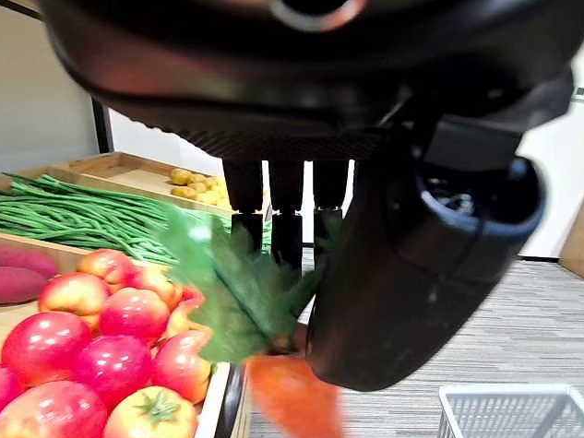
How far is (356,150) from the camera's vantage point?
0.072 meters

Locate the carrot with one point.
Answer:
[292, 396]

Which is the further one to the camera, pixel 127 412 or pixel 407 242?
pixel 127 412

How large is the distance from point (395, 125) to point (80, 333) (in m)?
0.376

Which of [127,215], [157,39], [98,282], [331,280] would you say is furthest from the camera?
[127,215]

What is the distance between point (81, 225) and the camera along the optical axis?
51.8 centimetres

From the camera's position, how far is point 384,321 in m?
0.064

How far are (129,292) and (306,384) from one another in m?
0.336

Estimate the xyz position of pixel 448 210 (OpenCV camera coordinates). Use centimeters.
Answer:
(3.0, -0.1, 5.1)

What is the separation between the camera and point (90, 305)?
1.136 ft

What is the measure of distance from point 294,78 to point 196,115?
22 mm

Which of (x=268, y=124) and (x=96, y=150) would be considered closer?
(x=268, y=124)

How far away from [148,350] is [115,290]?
13.6 cm

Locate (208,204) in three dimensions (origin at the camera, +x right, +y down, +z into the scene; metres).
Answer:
(-0.242, -0.041, 0.828)

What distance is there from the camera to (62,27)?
0.047 meters

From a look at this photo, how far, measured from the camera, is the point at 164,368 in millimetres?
279

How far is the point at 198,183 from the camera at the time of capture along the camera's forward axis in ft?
3.101

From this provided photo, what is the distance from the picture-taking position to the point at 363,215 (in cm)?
6.2
